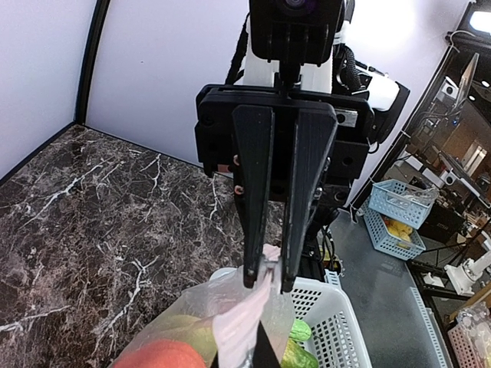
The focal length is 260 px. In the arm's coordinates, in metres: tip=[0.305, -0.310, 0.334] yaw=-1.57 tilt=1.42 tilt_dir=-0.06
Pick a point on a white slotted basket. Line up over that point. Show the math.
White slotted basket: pixel (336, 343)
Spot straight below the gripper: below the image
Error right in the image: about 0.275 m
Error up in the image: about 0.117 m
Image right, in the arm's axes = (cos(yaw), sin(yaw)) = (cos(-1.57), sin(-1.57)) = (0.001, -1.000)
Image up, in the arm's axes = (-sin(yaw), cos(yaw)) = (1.000, 0.001)
Move = error right * image right + error up * image up = 0.275 * (0.001, -1.000) + 0.117 * (1.000, 0.001) = (0.117, -0.275) m
Goal = tip + move = (0.305, -0.310) + (0.117, -0.275) = (0.422, -0.585) m
Length of the move = sqrt(0.117^2 + (-0.275)^2) = 0.299 m
Lined up already (within 0.02 m)? 0.299 >= 0.02, so no
